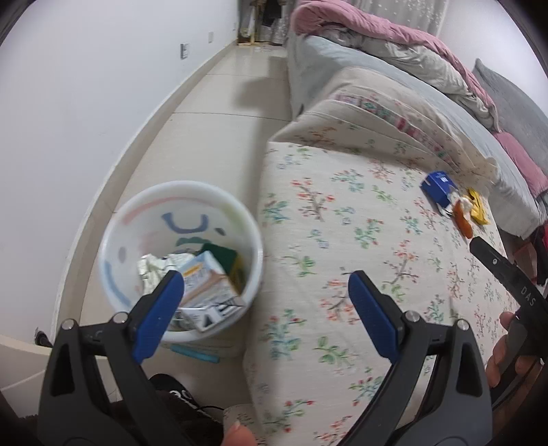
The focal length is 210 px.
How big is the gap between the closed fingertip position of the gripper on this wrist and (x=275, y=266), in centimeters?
6.8

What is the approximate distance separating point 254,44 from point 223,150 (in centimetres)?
212.0

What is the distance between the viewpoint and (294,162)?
10.68 inches

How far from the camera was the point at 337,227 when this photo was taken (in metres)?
0.226

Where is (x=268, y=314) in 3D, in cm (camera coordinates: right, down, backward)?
(0.2, 8.8, -17.6)

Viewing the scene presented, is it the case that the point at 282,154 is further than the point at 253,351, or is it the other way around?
the point at 282,154

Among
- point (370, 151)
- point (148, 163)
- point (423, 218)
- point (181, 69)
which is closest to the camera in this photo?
point (423, 218)

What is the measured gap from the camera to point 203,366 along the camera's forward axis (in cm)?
37.0

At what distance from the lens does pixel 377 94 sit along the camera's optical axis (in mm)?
251

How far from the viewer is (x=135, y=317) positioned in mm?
65

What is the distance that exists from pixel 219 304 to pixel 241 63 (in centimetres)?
181.5

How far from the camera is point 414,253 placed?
0.220m

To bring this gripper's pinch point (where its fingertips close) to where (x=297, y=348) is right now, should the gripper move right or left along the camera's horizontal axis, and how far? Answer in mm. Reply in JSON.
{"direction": "right", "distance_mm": 27}

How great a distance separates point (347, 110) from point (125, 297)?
377 millimetres

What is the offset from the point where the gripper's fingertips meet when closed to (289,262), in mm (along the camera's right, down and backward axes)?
(23, 10, -65)

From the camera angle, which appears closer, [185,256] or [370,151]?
[185,256]

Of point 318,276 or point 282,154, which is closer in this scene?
point 318,276

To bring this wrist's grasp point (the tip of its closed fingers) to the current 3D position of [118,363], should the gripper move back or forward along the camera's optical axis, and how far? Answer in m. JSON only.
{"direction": "back", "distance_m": 0.090}

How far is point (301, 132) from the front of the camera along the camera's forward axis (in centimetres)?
28.8

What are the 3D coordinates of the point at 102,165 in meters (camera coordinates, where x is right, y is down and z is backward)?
(-0.480, -0.147, -0.471)

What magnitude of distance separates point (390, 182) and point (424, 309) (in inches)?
7.61

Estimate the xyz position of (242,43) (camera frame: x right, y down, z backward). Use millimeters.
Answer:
(-271, -2049, -1874)

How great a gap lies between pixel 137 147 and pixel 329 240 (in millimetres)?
734

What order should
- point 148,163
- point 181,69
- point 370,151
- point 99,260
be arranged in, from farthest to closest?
1. point 181,69
2. point 148,163
3. point 370,151
4. point 99,260

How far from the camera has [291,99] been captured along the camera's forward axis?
0.849 metres

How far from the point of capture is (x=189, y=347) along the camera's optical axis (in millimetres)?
293

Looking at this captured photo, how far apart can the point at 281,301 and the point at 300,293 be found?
19mm
